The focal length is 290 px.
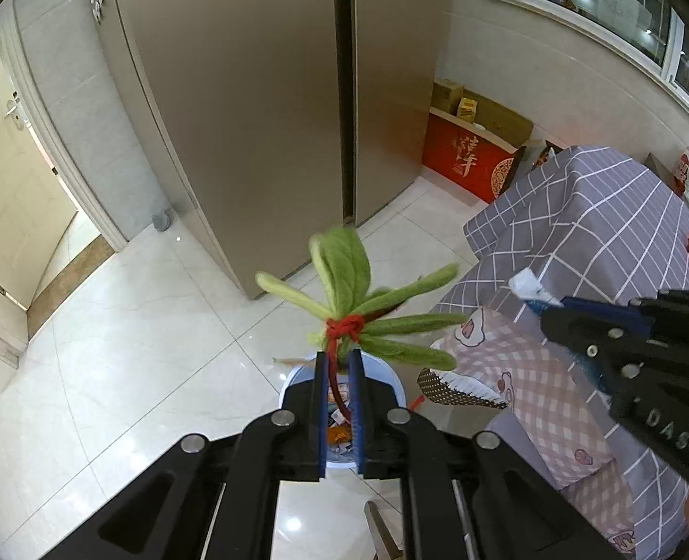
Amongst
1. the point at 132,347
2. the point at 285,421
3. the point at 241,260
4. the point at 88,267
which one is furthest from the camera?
the point at 88,267

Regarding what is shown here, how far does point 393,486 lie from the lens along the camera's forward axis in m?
0.618

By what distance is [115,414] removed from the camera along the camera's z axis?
677mm

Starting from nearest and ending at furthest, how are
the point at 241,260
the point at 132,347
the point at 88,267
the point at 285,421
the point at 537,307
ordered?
1. the point at 285,421
2. the point at 537,307
3. the point at 241,260
4. the point at 132,347
5. the point at 88,267

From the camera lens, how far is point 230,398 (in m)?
0.749

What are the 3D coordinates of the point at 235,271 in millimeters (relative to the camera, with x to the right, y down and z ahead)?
(-297, -25, 758)

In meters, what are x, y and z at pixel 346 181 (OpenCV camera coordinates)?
(0.008, -0.330, 0.936)

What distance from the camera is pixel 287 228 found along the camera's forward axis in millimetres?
807

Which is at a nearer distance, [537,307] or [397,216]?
[537,307]

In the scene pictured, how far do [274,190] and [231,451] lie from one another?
683mm

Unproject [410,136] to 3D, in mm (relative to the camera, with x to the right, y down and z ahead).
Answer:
(249, -533, 970)

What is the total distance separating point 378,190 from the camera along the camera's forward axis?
102.8cm

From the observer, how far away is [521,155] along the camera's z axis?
98.6 cm

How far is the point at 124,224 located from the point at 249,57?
1.074 m

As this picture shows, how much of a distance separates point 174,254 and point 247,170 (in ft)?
2.246

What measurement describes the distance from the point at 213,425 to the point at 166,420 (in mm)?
170

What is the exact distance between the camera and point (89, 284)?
3.175ft

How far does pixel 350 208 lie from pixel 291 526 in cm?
103.6

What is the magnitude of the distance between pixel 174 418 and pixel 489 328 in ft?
2.866

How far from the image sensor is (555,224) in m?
0.210

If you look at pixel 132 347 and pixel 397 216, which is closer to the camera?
pixel 132 347

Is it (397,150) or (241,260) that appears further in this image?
(397,150)

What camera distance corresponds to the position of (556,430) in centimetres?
19.0
